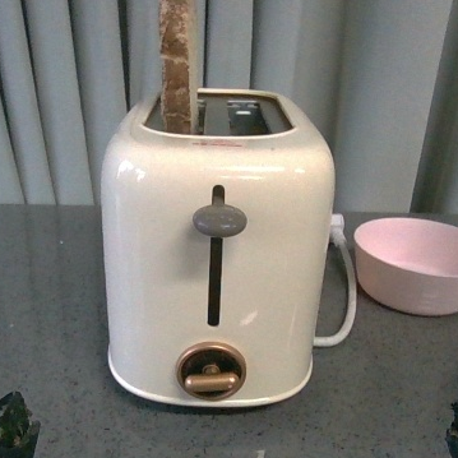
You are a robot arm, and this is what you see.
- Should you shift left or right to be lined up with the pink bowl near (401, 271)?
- right
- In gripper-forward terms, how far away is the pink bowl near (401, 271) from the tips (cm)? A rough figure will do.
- 27 centimetres
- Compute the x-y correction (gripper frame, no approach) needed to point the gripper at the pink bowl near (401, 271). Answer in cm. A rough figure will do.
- right 16 centimetres; down 11 centimetres
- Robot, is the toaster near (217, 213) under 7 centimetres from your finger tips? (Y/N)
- N
